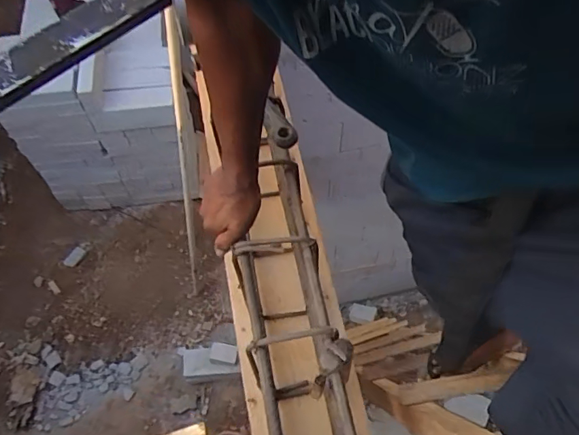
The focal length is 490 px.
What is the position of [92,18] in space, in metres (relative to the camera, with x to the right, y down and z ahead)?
(-0.300, -0.304, 0.757)

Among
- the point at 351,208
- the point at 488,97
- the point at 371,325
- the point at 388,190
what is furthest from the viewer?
the point at 371,325

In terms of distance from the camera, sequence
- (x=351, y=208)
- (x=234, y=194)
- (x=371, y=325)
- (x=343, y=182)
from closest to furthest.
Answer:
(x=234, y=194), (x=343, y=182), (x=351, y=208), (x=371, y=325)

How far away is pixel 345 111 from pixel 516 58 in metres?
1.593

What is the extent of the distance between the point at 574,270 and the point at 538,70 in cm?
29.4

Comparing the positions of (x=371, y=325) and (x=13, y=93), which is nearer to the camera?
(x=13, y=93)

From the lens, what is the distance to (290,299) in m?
0.834

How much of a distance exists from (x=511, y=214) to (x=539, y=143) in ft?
0.569

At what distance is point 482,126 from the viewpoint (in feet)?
1.044

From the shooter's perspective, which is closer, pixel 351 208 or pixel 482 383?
pixel 482 383

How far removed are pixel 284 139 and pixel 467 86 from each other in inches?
16.17

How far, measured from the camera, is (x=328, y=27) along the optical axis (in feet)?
0.963

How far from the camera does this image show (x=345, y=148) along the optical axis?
1.988 meters

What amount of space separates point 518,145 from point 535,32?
0.469ft

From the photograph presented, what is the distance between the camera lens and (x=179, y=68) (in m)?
1.961

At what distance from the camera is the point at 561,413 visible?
0.444 metres

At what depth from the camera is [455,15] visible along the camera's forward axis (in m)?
0.220

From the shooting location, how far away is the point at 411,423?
0.835 meters

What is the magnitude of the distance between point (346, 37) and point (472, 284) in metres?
0.385

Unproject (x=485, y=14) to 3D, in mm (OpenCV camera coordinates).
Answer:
(84, -87, 213)

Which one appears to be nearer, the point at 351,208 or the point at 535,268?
the point at 535,268

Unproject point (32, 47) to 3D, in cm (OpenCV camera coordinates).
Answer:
(-37.3, -24.6, 72.1)

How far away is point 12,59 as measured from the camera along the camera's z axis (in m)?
0.706
